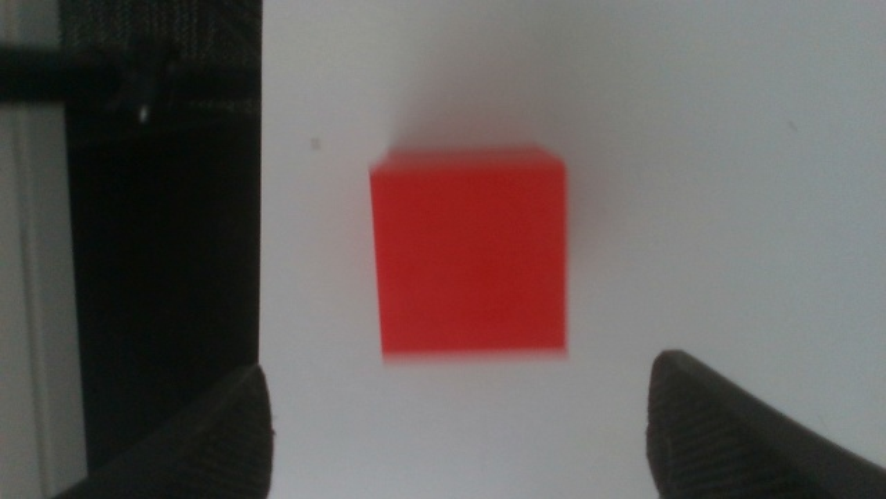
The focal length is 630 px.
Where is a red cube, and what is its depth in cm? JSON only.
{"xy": [471, 255], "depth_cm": 16.1}
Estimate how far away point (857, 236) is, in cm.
21.7
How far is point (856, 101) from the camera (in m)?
0.208
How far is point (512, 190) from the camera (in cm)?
15.8
